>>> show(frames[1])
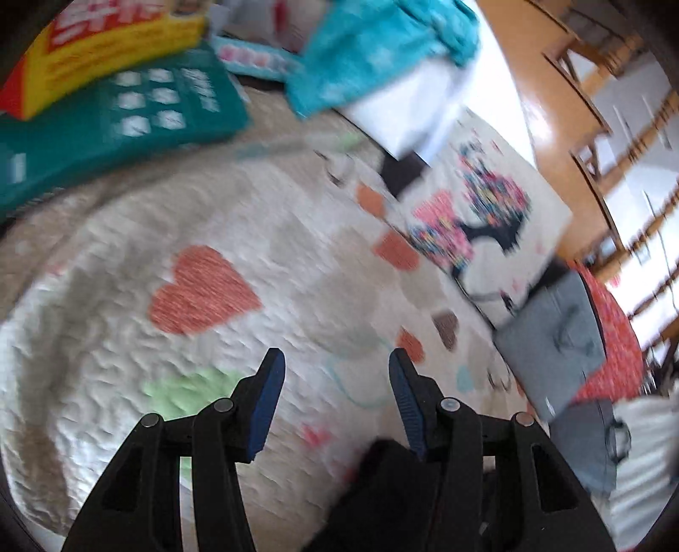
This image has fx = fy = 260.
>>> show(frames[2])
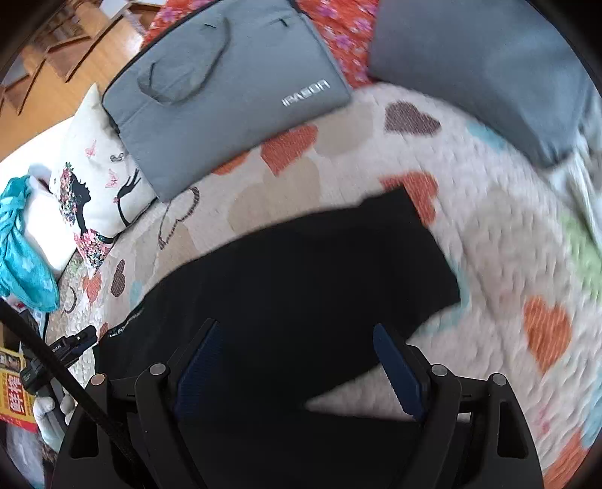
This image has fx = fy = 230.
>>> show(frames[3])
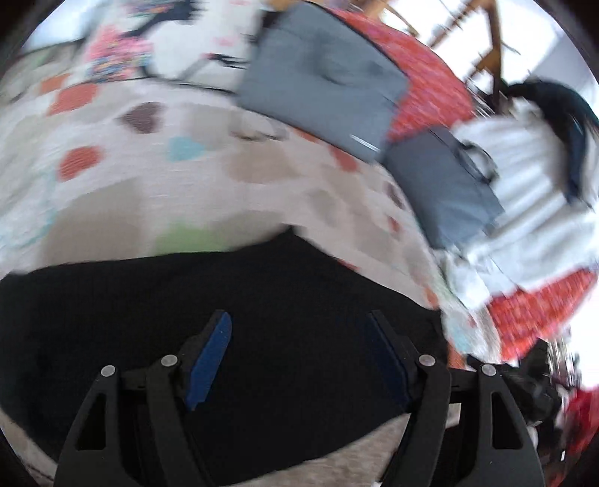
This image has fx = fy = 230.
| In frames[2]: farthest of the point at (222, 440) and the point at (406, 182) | the point at (406, 182) |
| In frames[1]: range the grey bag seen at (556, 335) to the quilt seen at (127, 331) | 29.5in |
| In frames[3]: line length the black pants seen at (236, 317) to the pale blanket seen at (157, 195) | 5.9in |
